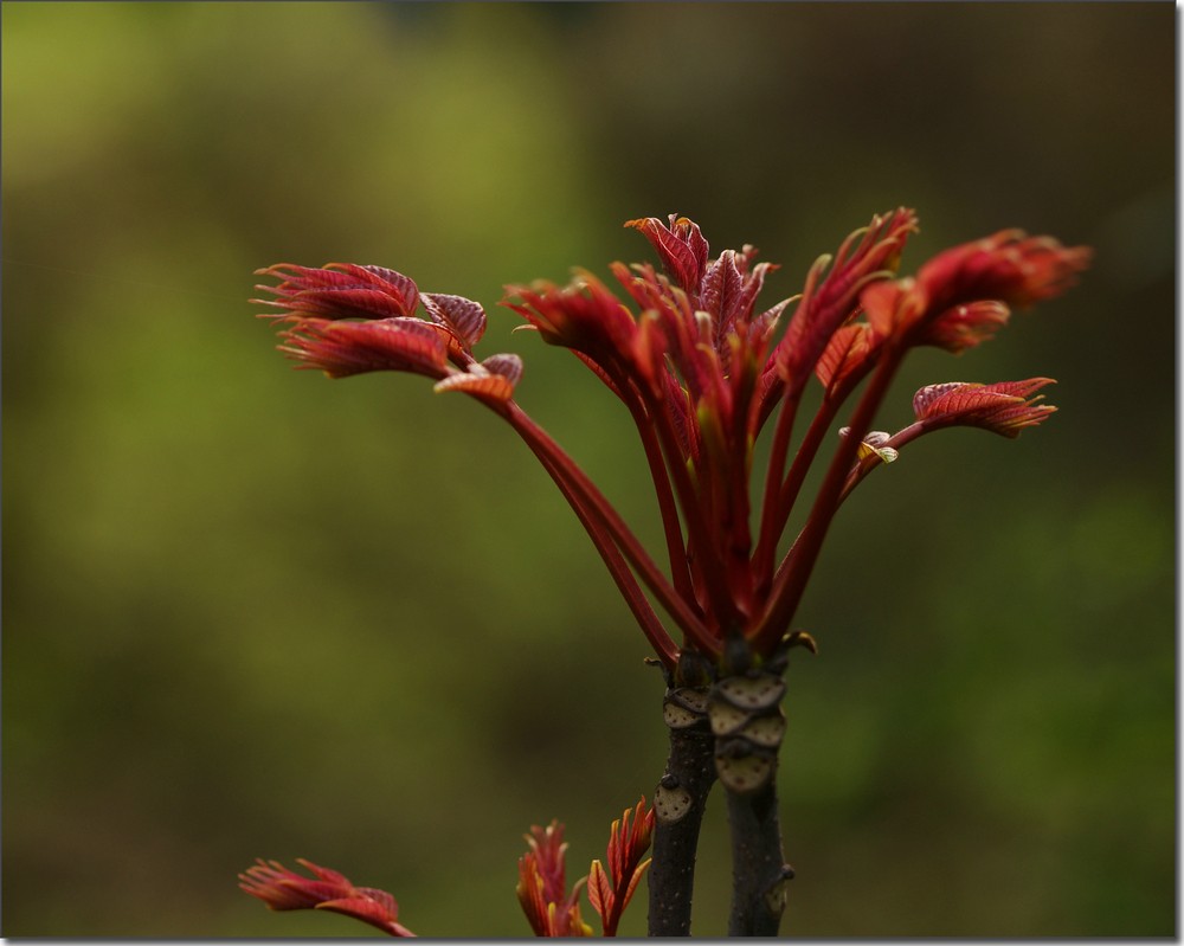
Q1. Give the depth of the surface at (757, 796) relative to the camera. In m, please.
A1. 0.29 m.

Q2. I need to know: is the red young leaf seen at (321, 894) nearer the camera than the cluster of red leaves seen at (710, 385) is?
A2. No.

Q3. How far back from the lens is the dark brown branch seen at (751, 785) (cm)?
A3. 29 cm.

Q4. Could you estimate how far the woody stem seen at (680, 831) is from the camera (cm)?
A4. 31 cm.

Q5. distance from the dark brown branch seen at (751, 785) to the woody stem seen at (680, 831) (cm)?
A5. 3 cm.

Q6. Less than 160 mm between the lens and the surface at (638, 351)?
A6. No.

